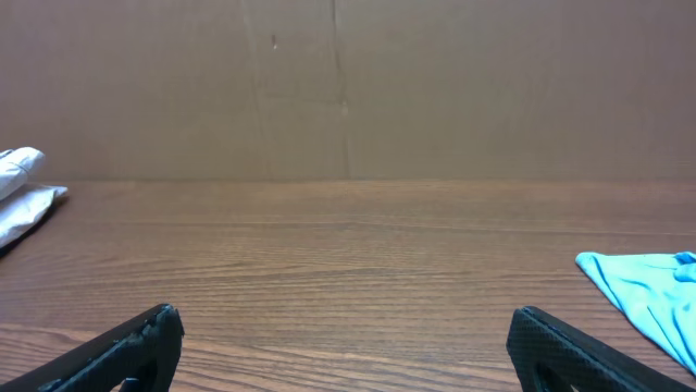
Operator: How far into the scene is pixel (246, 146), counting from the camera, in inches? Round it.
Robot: 26 inches
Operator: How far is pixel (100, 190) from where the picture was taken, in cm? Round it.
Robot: 70 centimetres
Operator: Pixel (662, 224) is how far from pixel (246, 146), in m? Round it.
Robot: 0.64 metres
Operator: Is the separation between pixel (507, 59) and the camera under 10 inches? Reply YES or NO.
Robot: NO
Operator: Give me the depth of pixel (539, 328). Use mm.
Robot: 81 millimetres
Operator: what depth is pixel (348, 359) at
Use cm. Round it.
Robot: 30 centimetres
